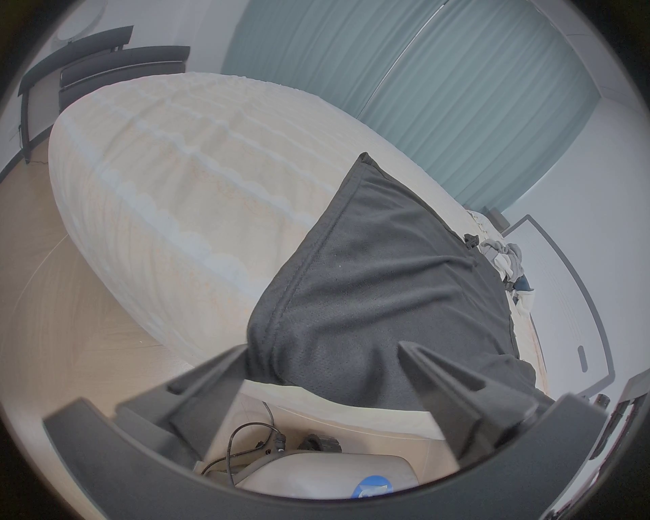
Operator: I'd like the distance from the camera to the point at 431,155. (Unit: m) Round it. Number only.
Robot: 1.25
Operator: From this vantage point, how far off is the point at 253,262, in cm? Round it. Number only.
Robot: 11
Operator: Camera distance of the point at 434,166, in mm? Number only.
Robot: 1304
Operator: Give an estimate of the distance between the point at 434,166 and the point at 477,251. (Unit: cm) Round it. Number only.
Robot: 130
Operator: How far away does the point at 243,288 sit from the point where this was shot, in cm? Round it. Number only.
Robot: 10
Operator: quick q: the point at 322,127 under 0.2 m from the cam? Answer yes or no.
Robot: no
